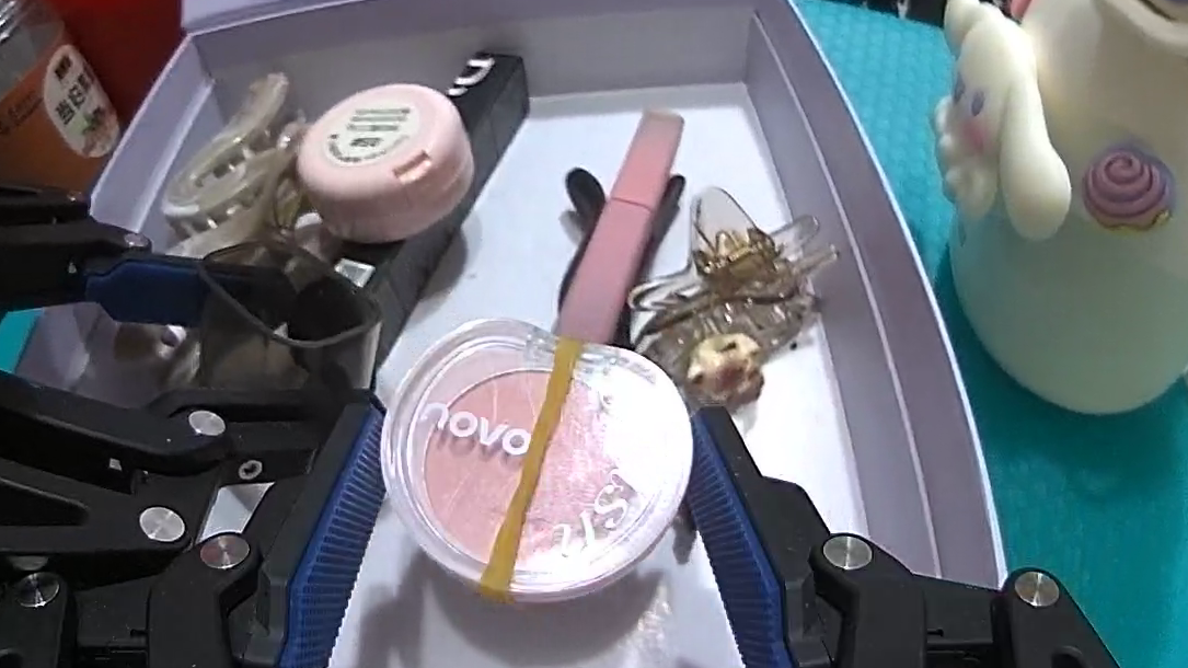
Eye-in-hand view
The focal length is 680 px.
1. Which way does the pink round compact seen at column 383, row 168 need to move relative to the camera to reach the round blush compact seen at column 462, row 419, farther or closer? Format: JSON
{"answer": "closer"}
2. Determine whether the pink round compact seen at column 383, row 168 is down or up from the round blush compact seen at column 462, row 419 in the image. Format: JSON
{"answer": "up"}
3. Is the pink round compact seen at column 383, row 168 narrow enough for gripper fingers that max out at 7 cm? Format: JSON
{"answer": true}
